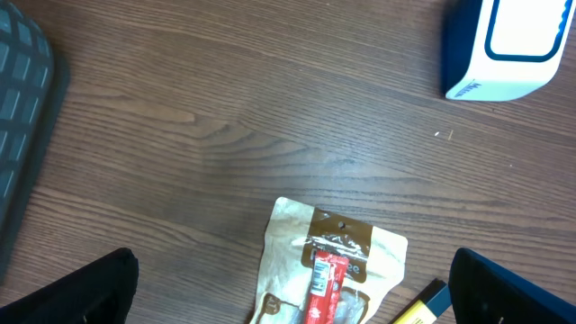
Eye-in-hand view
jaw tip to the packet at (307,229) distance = 0.224 m
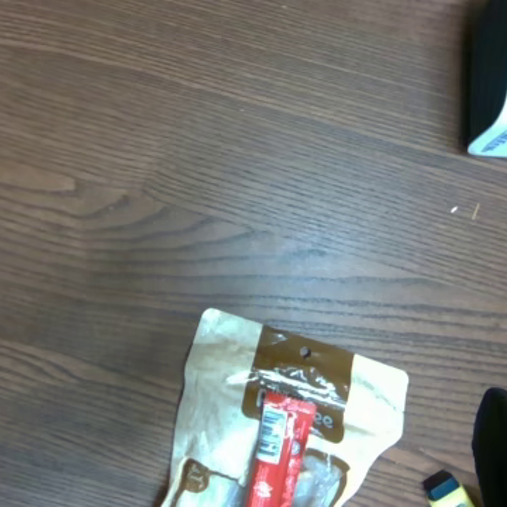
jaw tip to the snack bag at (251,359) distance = 0.227 m
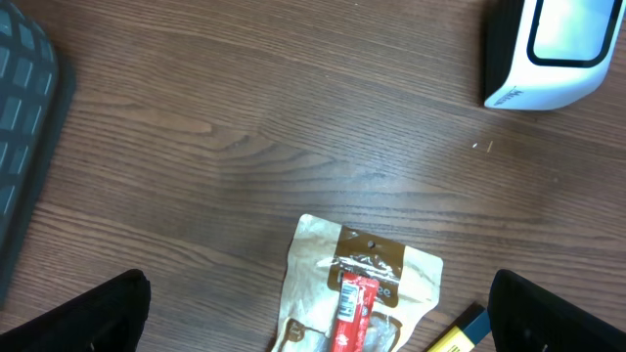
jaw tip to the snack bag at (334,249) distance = 0.227 m
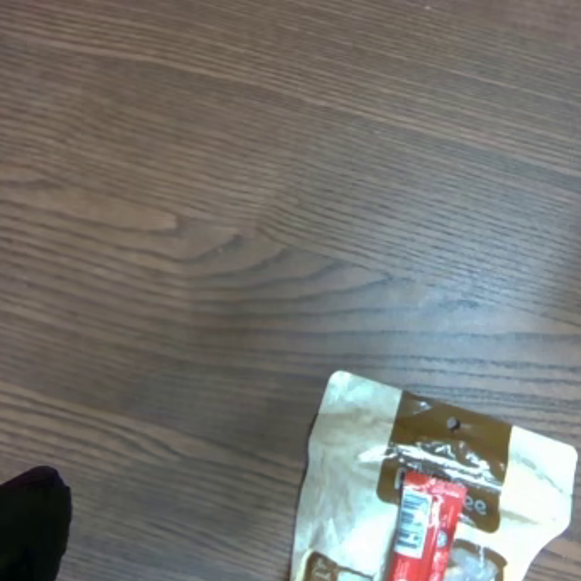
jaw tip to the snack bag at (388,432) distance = 0.227 m
